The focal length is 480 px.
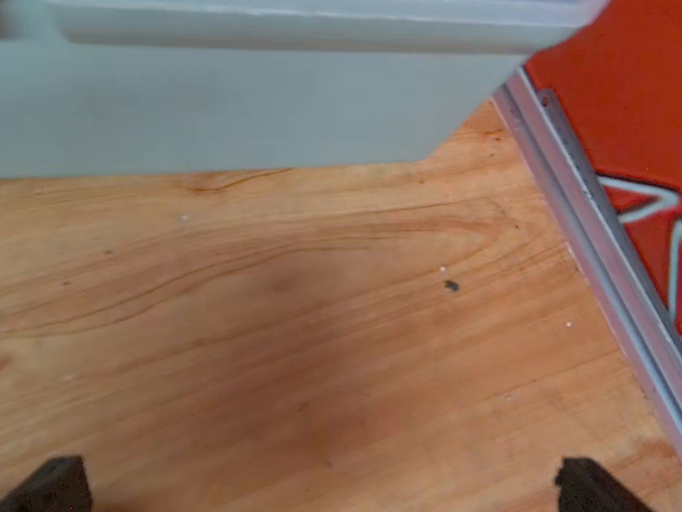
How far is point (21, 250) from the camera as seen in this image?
0.612 feet

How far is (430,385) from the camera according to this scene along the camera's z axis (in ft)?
0.697

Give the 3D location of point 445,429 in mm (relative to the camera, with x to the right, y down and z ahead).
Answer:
(43, 66, 207)

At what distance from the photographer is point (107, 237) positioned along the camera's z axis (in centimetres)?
19.7

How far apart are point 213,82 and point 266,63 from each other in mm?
19

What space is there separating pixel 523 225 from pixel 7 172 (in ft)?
0.786

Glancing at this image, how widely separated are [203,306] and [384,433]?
88 mm

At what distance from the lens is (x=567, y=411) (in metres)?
0.225

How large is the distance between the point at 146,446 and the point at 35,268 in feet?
0.256

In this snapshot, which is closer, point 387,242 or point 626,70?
point 387,242

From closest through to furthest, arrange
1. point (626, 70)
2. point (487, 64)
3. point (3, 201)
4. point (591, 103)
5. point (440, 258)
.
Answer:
point (487, 64), point (3, 201), point (440, 258), point (626, 70), point (591, 103)

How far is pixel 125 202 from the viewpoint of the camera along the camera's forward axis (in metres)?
0.204

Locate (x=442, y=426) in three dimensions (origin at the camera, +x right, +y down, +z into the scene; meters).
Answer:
(0.042, 0.065, 0.207)

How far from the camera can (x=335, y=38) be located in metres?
0.134

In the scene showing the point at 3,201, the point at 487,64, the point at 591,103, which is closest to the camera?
the point at 487,64

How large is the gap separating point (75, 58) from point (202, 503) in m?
0.142

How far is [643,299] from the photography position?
32.3cm

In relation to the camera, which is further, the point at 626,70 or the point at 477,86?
the point at 626,70

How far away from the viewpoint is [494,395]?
0.219 metres

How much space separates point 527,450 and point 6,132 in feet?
0.759

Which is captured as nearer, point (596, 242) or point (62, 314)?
point (62, 314)

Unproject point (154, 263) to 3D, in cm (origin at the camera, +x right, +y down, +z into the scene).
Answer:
(-7.8, 0.2, 19.9)

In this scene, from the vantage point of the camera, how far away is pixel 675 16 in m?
0.266
